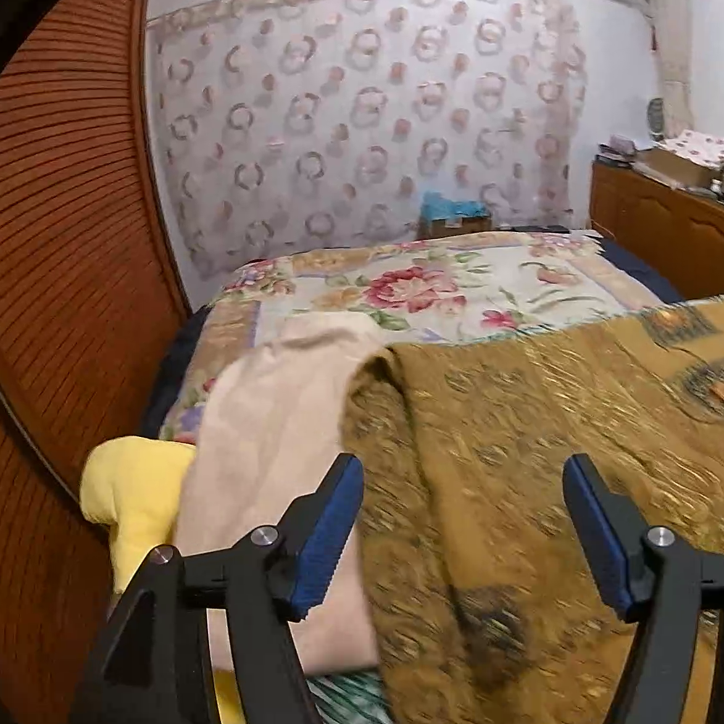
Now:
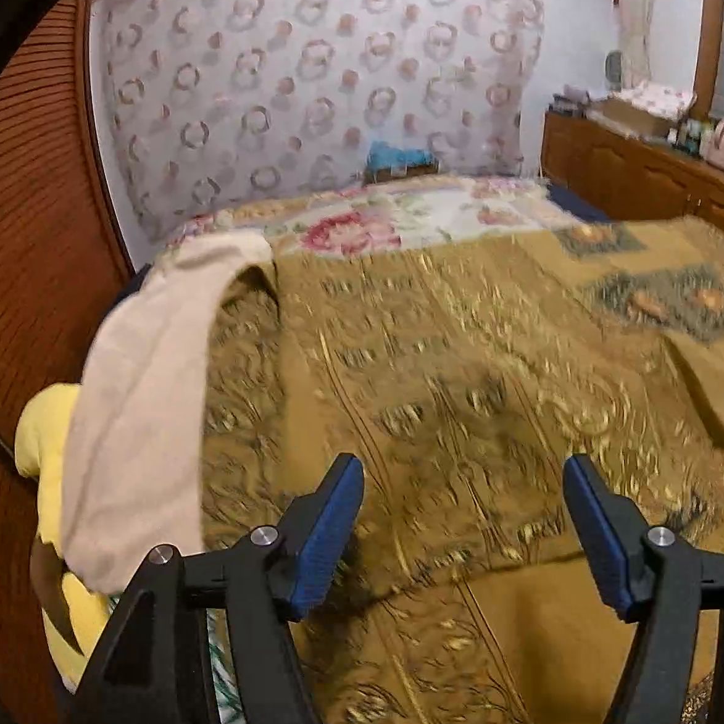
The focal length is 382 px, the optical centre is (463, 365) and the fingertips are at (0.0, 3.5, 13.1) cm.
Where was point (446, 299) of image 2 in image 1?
[557, 393]
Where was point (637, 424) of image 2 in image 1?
out of view
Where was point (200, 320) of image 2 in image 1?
[327, 409]
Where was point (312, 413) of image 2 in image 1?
[466, 512]
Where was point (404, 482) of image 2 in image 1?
[557, 573]
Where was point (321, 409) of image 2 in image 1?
[473, 508]
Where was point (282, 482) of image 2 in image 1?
[449, 576]
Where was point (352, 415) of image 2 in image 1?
[506, 513]
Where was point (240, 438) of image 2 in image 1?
[400, 536]
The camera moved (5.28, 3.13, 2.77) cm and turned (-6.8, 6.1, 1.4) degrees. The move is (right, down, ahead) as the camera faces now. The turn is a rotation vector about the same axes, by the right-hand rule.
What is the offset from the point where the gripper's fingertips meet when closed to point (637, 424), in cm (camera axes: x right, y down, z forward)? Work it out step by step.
Same point in image 1: out of view, so can't triangulate
Estimated depth ~ 19.1 cm
Right of the camera ~ 9.5 cm
Down from the camera ~ 3.2 cm
From the fingertips = (right, down, depth) - fingertips = (9.5, 3.2, 19.1) - (0.0, 3.5, 13.1) = (9.5, -0.3, 6.0) cm
Is that point where the fingertips would close? no
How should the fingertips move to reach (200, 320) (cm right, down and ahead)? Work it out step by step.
Same point in image 1: (327, 409)
Lens distortion: too large to triangulate
Estimated depth ~ 19.4 cm
Right of the camera ~ -16.3 cm
Down from the camera ~ -2.8 cm
From the fingertips = (right, down, depth) - fingertips = (-16.3, -2.8, 19.4) - (0.0, 3.5, 13.1) = (-16.3, -6.3, 6.3) cm
Is that point where the fingertips would close? no
